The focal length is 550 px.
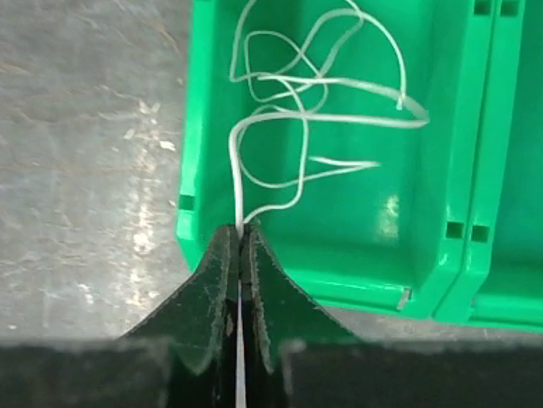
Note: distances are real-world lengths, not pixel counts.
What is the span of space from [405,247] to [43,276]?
21.8 cm

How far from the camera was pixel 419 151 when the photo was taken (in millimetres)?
291

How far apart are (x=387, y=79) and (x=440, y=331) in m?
0.142

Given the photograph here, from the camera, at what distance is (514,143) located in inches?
11.47

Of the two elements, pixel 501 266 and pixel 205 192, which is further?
pixel 501 266

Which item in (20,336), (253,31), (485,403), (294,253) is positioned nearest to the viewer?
(485,403)

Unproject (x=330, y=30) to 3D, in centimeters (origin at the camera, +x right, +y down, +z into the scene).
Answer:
(3.2, -9.3, 29.2)

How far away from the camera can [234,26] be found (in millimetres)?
246

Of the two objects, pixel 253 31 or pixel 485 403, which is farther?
pixel 253 31

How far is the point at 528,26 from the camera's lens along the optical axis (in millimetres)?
281

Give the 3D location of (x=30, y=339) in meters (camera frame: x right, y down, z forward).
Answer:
(-0.153, 0.086, 0.347)

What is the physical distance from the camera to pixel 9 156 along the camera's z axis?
0.328m

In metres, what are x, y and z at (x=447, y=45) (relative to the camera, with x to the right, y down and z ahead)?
(0.078, -0.070, 0.245)

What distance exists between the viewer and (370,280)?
0.888 ft

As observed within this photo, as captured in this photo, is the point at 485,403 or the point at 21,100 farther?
the point at 21,100

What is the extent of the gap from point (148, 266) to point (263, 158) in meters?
0.096

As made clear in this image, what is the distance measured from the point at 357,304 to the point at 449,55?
0.127 m

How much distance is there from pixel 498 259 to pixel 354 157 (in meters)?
0.094

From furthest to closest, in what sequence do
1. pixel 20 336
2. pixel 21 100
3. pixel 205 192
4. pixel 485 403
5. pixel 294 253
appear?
1. pixel 20 336
2. pixel 21 100
3. pixel 294 253
4. pixel 205 192
5. pixel 485 403

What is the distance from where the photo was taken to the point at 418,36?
286 millimetres

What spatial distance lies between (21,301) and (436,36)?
0.288 m

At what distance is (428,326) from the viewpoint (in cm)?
31.6

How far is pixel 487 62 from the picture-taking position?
21.6 cm
